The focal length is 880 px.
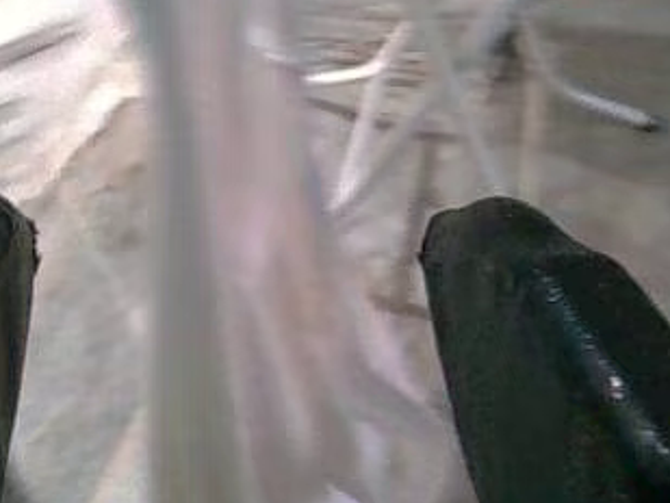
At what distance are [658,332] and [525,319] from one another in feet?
0.033

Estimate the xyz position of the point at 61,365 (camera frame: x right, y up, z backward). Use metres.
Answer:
(-0.338, -0.142, -1.059)

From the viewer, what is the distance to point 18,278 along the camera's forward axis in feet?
0.318

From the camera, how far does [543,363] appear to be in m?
0.072

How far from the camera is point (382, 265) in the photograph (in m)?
1.181

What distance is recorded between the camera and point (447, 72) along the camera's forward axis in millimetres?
903

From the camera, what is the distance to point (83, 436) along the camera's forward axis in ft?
3.276

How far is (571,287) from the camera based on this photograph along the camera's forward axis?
0.073 meters

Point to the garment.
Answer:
[228, 324]

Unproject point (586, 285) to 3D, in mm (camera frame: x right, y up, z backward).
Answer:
(20, -3, -73)

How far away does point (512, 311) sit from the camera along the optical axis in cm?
7.8

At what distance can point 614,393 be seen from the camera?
6.6 cm
